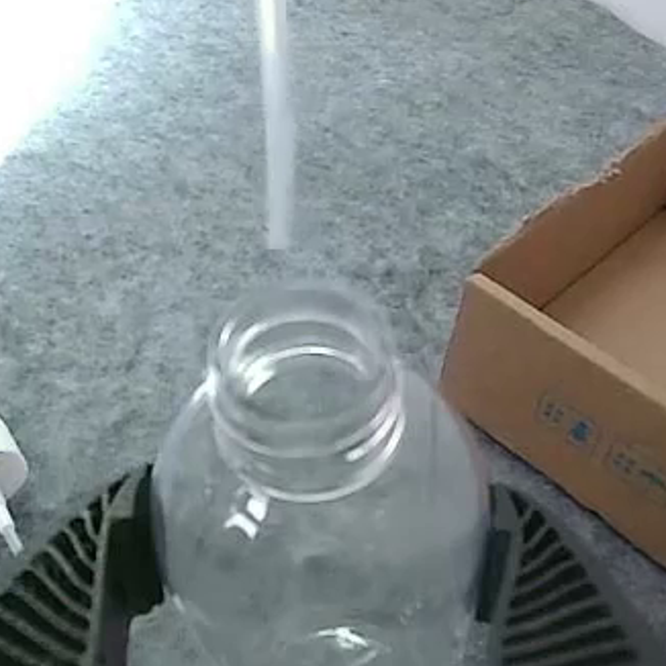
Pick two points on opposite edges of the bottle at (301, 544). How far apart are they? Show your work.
Actual span ≈ 4.0 cm
Opposite edges: (158, 544), (483, 544)
Apparent span = 483 - 158 = 325 px
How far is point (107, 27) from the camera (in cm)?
39.6
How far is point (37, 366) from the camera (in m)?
0.276
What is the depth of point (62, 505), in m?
0.246
